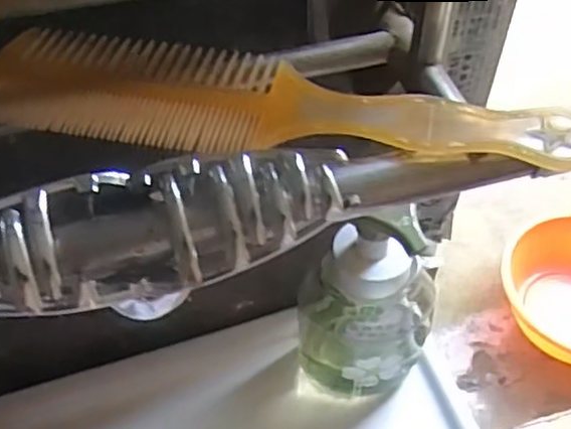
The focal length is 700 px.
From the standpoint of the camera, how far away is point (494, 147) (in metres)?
0.22

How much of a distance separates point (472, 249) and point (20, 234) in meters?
1.48

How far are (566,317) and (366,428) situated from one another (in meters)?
1.22

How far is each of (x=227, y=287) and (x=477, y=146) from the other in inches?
10.85

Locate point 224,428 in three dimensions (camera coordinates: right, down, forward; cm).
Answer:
(-3.9, 13.9, 45.1)

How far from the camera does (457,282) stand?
1.57 m

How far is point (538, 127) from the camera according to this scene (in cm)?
22.5

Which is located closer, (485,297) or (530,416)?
(530,416)

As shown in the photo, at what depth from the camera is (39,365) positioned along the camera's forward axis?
460 millimetres

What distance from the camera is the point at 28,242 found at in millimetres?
192

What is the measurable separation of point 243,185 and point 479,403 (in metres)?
1.29

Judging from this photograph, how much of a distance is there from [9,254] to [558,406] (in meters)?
1.40

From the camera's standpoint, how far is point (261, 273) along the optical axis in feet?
1.55

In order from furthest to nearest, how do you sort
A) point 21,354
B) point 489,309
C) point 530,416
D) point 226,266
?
point 489,309, point 530,416, point 21,354, point 226,266

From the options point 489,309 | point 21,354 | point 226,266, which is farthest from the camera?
point 489,309

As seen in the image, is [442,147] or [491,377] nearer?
[442,147]

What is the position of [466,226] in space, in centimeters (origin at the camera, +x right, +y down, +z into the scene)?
(42.0, 2.7, 160.5)

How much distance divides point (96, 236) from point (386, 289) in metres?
0.19

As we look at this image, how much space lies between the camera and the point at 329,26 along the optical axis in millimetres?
307

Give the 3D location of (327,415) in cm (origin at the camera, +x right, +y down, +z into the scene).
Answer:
(2.7, 13.0, 45.2)

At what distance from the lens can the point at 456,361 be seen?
4.673 ft

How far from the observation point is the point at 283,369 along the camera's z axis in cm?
46.0

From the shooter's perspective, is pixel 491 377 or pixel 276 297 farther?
pixel 491 377
